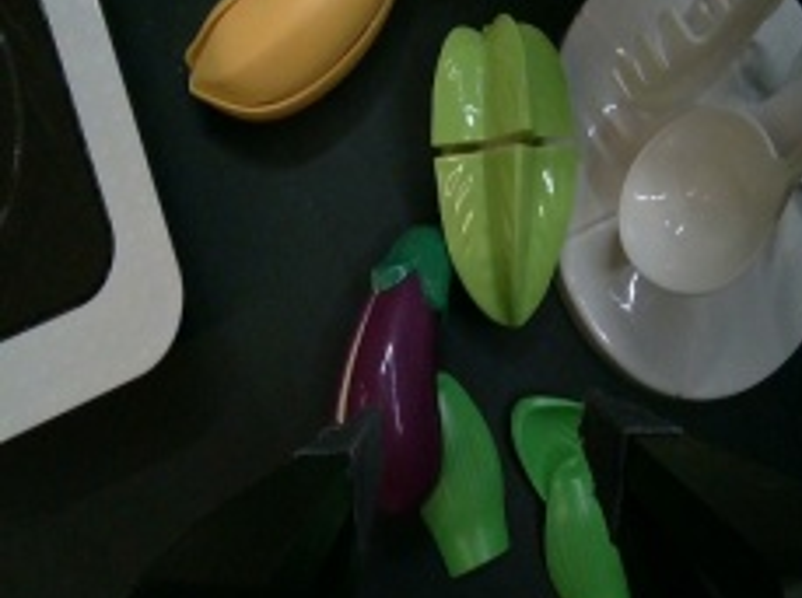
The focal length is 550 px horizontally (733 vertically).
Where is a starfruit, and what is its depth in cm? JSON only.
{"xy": [502, 159], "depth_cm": 17.6}
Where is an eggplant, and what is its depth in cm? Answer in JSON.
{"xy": [393, 386], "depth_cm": 17.8}
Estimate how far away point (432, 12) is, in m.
0.213
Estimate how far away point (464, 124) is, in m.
0.180
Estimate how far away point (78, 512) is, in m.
0.186
